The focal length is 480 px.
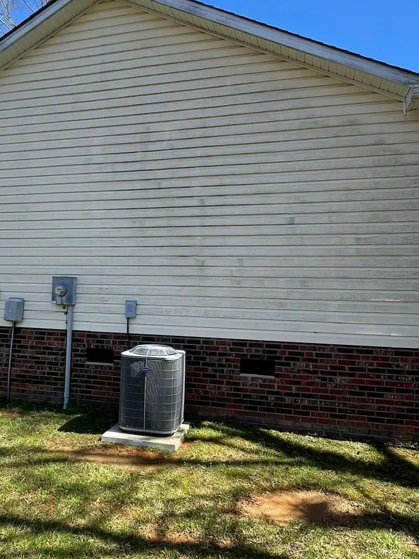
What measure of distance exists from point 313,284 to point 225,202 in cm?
142

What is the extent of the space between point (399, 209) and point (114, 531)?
13.9ft

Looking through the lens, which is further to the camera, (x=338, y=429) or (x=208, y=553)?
(x=338, y=429)

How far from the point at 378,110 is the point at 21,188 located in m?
4.64

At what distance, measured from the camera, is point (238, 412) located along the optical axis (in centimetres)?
582

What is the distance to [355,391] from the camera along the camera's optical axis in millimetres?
5519

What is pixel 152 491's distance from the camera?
3951 mm

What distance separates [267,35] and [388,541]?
5021 mm

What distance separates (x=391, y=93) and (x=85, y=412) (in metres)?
5.19

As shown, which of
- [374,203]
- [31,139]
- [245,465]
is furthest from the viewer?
[31,139]

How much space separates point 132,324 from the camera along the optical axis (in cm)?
611

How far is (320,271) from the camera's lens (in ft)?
18.5

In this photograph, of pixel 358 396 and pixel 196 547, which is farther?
pixel 358 396

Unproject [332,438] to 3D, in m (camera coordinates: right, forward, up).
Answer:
(1.31, 5.51, -1.73)

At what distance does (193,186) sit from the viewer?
597 centimetres

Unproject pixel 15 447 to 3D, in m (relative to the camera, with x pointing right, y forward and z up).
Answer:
(-1.96, 4.72, -1.68)

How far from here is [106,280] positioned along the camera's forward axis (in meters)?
6.20

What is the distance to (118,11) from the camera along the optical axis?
6339mm

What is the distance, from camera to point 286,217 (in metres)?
5.71

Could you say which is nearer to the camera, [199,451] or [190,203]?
[199,451]

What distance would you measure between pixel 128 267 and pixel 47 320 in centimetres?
140

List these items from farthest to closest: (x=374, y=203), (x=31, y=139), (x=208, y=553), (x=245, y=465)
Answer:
(x=31, y=139), (x=374, y=203), (x=245, y=465), (x=208, y=553)

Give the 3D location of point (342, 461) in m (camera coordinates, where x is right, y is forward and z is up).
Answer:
(1.26, 4.88, -1.75)
